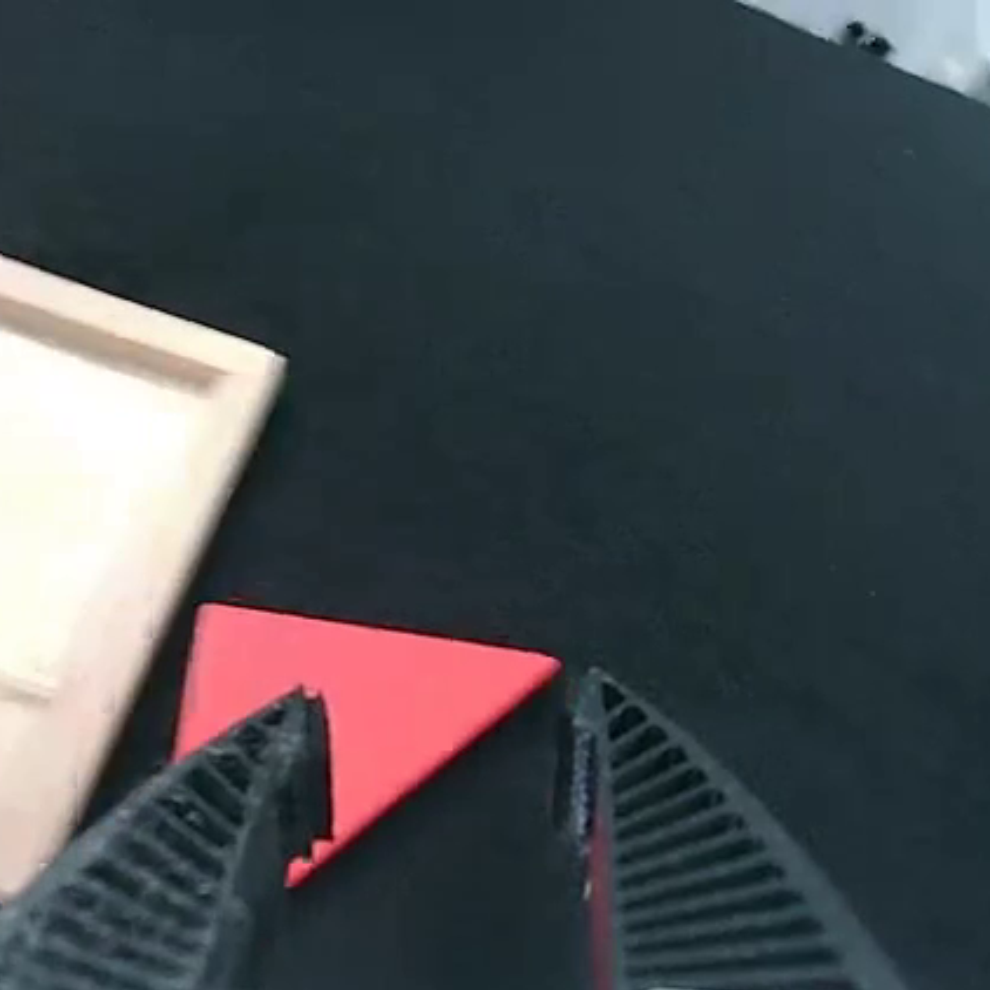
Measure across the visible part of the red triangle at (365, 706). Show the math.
Real size ≈ 4.0 cm
Endpoints: (344, 848), (378, 628)
Size in pixels = √((378 - 344)² + (848 - 628)²) = 223 px
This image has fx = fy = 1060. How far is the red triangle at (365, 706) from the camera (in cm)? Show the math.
Depth = focal length × real size / size in pixels = 1060 × 4.0 / 223 = 19.0 cm
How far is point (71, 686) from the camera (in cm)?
18.1
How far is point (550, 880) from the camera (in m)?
0.189
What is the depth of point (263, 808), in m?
0.111
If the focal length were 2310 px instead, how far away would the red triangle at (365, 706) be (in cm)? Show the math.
Depth = focal length × real size / size in pixels = 2310 × 4.0 / 223 = 41.4 cm
